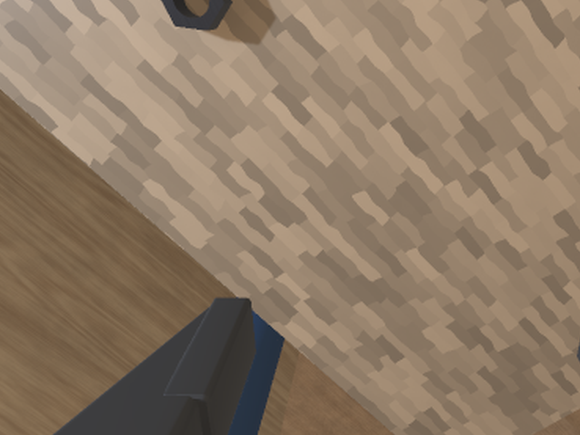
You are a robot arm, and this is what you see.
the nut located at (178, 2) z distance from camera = 350 mm
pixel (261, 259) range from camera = 440 mm
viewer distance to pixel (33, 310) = 730 mm
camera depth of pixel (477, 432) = 485 mm
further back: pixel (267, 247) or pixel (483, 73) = pixel (267, 247)
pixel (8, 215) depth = 799 mm
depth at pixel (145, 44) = 379 mm
